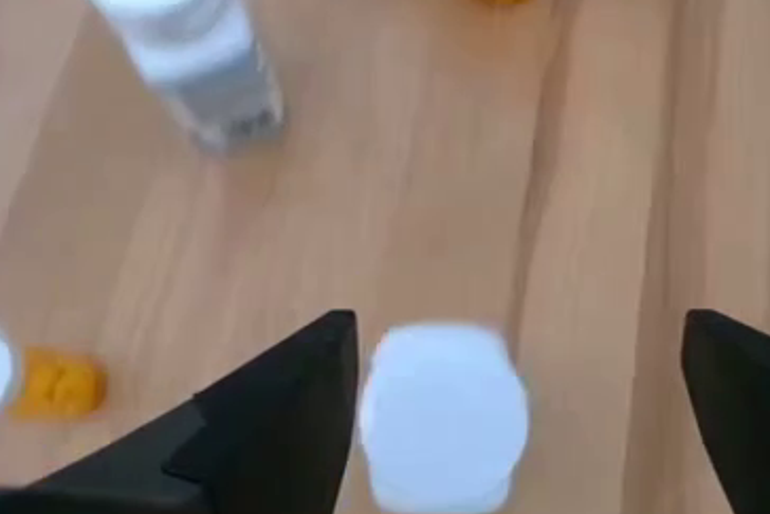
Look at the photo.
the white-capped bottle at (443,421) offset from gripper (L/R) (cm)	left 1.3
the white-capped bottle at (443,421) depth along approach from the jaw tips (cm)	3.5
